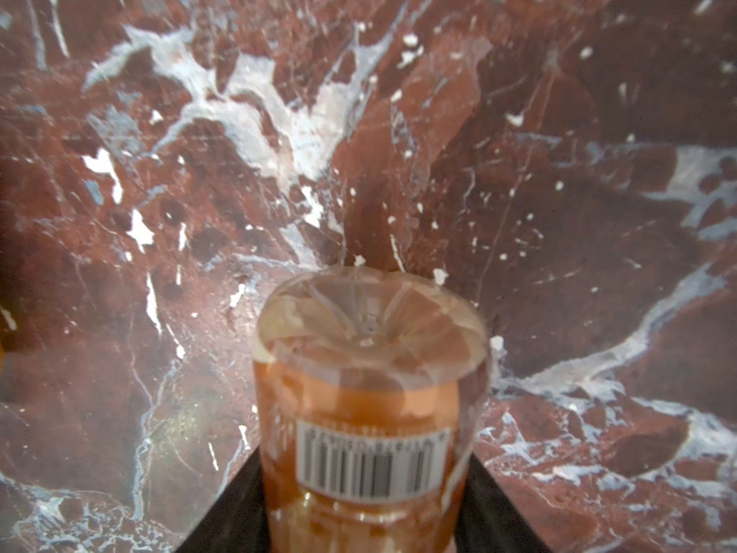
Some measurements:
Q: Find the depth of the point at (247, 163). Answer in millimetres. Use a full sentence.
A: The camera sees the point at (247, 163) at a depth of 101 millimetres.
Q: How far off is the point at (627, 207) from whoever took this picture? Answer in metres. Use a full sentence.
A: The point at (627, 207) sits 0.093 metres from the camera.
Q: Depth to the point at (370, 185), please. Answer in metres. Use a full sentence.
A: The point at (370, 185) appears at a camera distance of 0.099 metres.
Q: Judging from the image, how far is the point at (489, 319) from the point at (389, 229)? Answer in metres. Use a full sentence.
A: Measured point to point, the point at (489, 319) and the point at (389, 229) are 0.045 metres apart.
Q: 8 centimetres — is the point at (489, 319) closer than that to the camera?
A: No
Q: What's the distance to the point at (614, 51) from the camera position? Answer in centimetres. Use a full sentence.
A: The z-distance from the camera to the point at (614, 51) is 8.3 centimetres.
